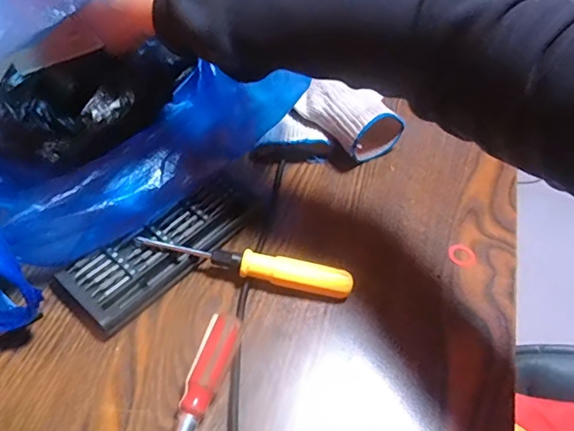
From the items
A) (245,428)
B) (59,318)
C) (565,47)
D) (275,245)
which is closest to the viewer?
(565,47)

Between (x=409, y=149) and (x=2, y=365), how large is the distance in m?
0.359

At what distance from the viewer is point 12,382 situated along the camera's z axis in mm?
299

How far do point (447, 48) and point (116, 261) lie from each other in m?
0.253

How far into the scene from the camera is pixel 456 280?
363mm

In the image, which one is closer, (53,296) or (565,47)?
(565,47)

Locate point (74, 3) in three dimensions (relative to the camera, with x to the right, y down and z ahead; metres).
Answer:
(-0.133, -0.132, 0.301)

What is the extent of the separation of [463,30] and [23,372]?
12.68 inches

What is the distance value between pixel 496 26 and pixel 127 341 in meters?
0.285

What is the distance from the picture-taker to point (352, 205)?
39.9 cm

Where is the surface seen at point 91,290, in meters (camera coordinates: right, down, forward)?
(-0.133, 0.051, 0.326)

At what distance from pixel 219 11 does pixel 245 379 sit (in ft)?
0.742

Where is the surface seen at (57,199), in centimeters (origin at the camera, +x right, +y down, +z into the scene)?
(-14.4, -1.0, 30.2)

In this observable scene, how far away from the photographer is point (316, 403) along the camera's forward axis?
30.4 cm

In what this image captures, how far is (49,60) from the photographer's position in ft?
1.288

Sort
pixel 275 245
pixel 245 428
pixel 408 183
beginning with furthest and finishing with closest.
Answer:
pixel 408 183, pixel 275 245, pixel 245 428

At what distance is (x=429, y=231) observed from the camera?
15.38 inches

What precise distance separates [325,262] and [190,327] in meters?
0.108

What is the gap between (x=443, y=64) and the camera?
0.795ft

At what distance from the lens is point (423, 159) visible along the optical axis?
436mm

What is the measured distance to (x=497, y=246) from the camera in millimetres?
383

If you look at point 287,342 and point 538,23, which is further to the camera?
point 287,342

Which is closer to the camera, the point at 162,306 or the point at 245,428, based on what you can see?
the point at 245,428
